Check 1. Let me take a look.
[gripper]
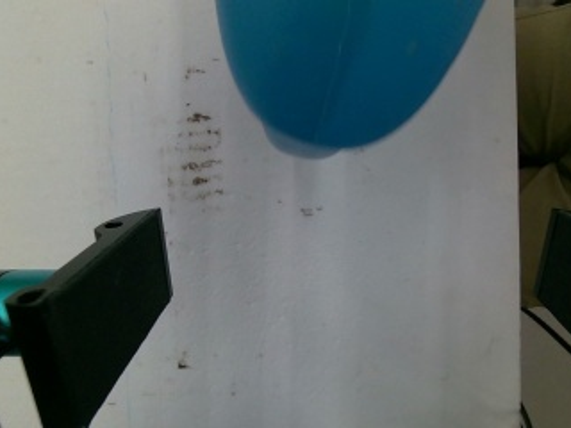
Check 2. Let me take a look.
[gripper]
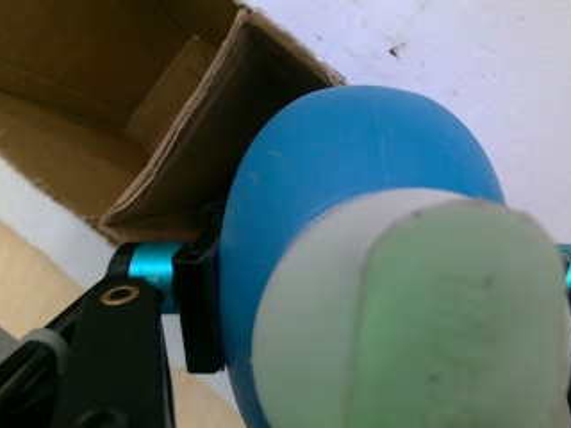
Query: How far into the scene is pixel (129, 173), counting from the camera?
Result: 23.0 cm.
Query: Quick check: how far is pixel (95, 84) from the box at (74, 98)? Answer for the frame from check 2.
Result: 1.7 cm.
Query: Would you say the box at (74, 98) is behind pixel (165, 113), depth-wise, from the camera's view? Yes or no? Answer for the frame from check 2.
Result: No.
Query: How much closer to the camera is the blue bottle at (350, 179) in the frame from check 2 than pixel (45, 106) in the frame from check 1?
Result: 20.8 cm.
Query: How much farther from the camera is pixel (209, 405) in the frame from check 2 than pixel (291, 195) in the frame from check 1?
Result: 4.3 cm.
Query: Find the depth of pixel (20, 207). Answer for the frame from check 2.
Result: 33.2 cm.
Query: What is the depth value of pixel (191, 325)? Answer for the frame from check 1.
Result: 28.2 cm.
